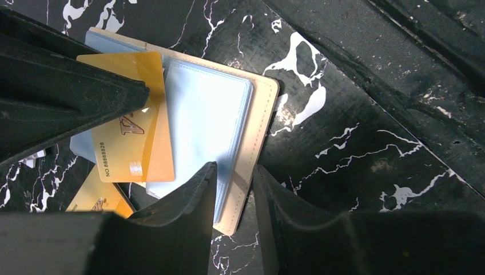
> What side-to-side motion aligns the claw with the card at 132,138?
Left by 6.8 cm.
> Tell me the along-axis distance from the gripper's tips to the card at 132,138.
2.3 cm.
